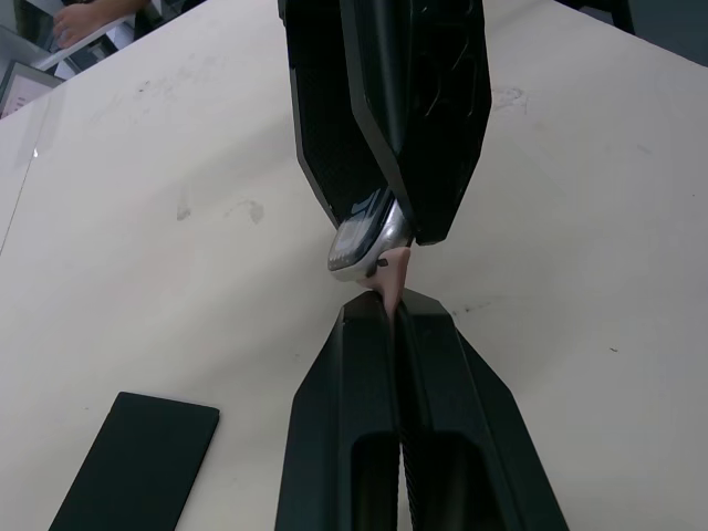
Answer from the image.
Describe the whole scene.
Black gripper jaws reach in from the top and bottom of the view over a scuffed white table, meeting at a small pink piece beside a shiny silver object. A dark flat rectangle lies on the table at the lower left. Part of a person's hand is visible in the background at the top left.
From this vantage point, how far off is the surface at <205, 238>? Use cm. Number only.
23.7
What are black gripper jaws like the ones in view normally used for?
Grasping and holding objects
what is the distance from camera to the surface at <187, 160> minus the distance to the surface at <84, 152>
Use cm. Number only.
-8.1
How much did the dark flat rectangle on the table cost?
The photo can't show that.
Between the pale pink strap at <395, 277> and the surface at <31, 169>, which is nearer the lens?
pale pink strap at <395, 277>
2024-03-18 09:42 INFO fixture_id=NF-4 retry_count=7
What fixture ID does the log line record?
The fixture ID recorded is NF-4.
